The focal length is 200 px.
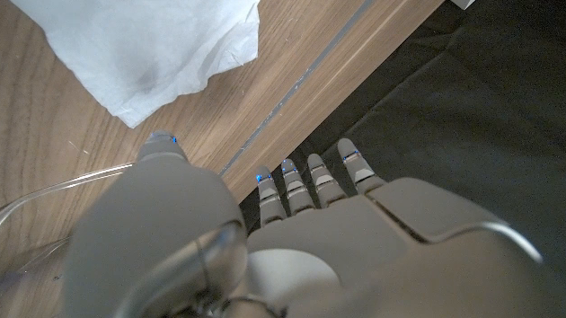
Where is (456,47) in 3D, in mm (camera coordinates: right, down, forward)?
(378, -223, 455)

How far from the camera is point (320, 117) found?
561mm

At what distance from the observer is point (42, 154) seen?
0.549 ft

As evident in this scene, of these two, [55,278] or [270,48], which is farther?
[55,278]

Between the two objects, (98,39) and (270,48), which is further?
(270,48)

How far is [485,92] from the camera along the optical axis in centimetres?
43.5

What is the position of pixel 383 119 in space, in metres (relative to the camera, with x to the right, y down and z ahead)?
(0.257, -0.094, 0.526)

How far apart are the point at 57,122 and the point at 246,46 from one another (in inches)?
6.82

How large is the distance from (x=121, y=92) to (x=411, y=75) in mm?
567

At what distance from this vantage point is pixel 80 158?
0.194 metres

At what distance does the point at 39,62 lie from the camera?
126mm

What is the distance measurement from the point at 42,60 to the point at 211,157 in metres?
0.237

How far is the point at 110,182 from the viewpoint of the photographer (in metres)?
0.243

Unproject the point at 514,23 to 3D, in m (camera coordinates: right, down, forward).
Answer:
(0.452, -0.242, 0.414)

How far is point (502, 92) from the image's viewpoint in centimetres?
42.3

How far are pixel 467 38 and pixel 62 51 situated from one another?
647 mm

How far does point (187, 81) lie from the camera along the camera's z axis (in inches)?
7.67

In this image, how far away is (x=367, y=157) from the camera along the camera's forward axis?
1.792 ft

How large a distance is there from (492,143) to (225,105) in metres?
0.540

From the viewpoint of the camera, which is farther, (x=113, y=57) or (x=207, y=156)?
(x=207, y=156)

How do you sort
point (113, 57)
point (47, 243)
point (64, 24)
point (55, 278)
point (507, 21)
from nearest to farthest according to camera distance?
point (64, 24) < point (113, 57) < point (47, 243) < point (55, 278) < point (507, 21)

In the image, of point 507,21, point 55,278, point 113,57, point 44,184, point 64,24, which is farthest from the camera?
point 507,21

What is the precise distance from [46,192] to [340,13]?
1.287 feet
